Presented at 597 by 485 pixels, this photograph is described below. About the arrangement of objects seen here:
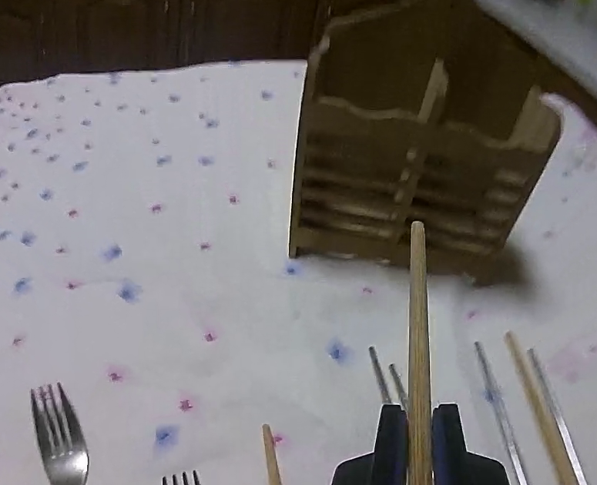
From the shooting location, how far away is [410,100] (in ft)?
0.993

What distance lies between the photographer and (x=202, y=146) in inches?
16.41

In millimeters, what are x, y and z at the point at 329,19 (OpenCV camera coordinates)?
(52, -601, 1182)

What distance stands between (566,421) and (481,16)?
0.863ft

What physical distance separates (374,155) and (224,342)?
0.453 ft

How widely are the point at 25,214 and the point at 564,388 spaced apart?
1.381 ft

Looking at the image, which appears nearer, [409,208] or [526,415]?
[526,415]

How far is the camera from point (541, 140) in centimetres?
24.9

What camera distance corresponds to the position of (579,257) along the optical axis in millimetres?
356

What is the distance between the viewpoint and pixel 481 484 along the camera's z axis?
7.5 cm

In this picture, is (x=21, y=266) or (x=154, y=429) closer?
(x=154, y=429)

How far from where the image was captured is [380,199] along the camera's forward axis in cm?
29.0

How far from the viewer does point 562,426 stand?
237 millimetres

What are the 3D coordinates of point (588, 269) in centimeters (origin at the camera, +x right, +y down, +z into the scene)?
(24.1, 1.8, 34.5)

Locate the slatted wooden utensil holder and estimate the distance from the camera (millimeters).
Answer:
[413,173], 273 millimeters

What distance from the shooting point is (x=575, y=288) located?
327 mm

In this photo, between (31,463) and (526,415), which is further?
(526,415)

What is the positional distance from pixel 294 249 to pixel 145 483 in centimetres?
18.0

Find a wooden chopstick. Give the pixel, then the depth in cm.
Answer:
(417,342), 13.9 cm
